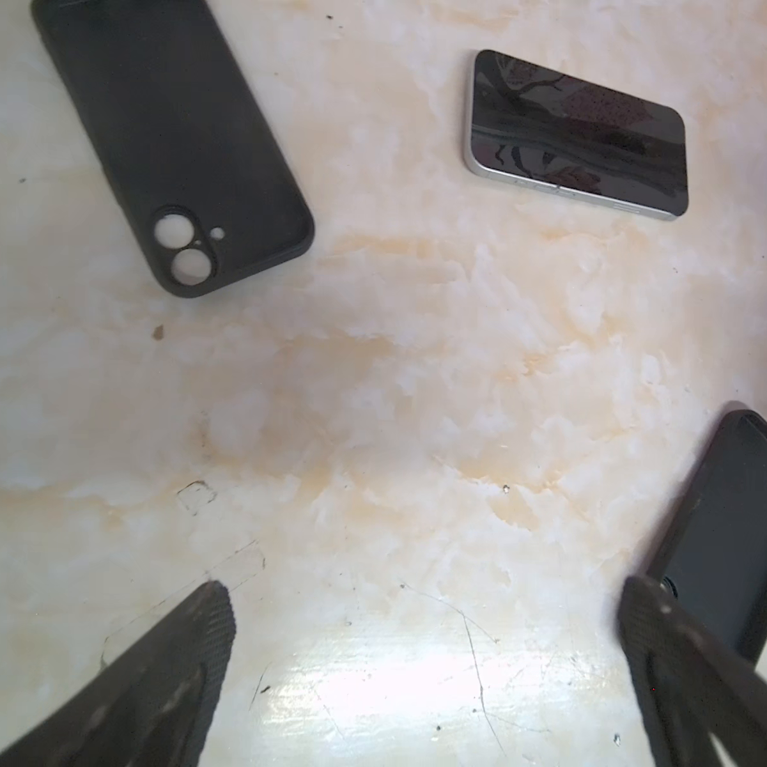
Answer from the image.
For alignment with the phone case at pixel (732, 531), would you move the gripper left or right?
right
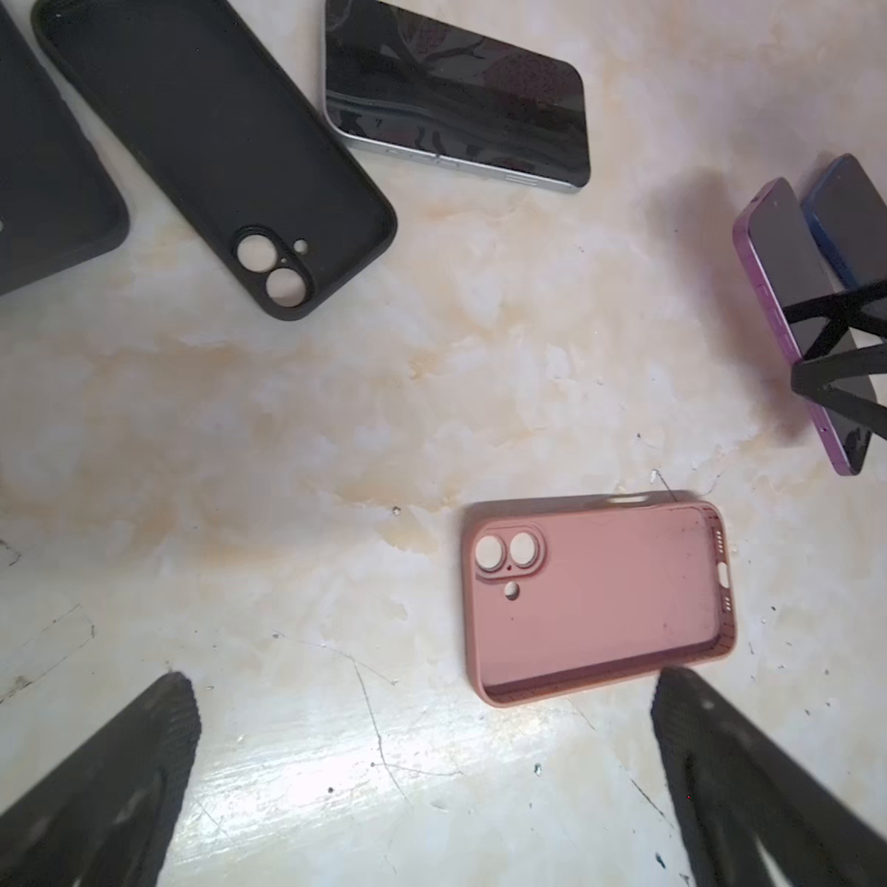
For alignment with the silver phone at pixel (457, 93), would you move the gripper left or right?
right
